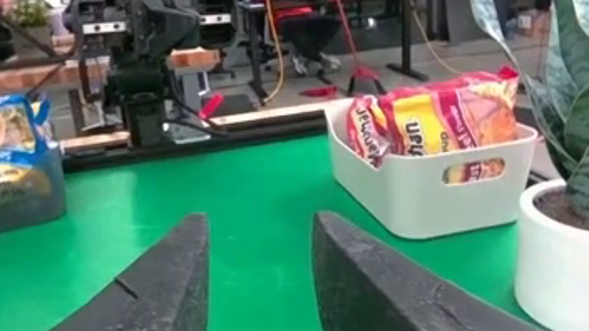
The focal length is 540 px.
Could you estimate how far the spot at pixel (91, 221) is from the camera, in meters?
0.564 m
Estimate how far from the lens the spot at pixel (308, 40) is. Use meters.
5.106 m
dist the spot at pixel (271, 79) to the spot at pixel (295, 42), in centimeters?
39.9 cm
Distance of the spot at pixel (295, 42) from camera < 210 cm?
No
